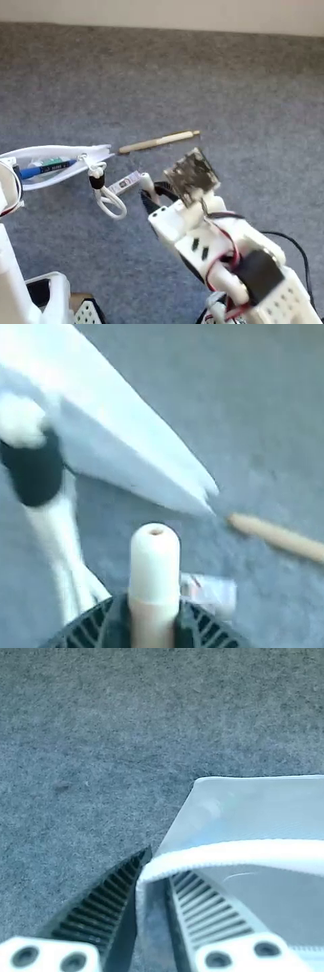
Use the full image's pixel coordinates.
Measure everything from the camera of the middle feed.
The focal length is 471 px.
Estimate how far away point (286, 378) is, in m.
0.396
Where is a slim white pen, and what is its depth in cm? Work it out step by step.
Position in the image: (153, 604)
Edge pixels: (131, 647), (174, 647)
Size in pixels = 174 - 131 = 43 px
True size: about 1.2 cm
Depth = focal length * true size / size in pixels = 471 * 1.2 / 43 = 13.1 cm
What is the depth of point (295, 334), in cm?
42.8
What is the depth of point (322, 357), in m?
0.412
